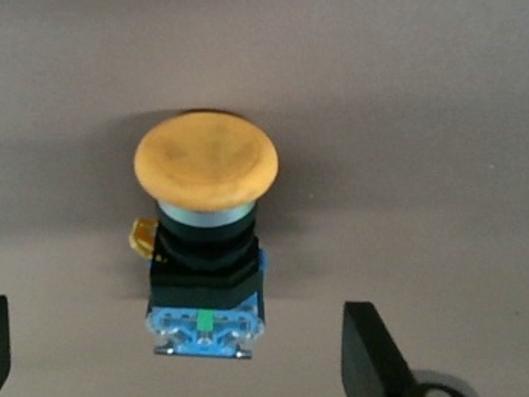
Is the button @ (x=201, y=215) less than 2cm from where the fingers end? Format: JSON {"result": false}
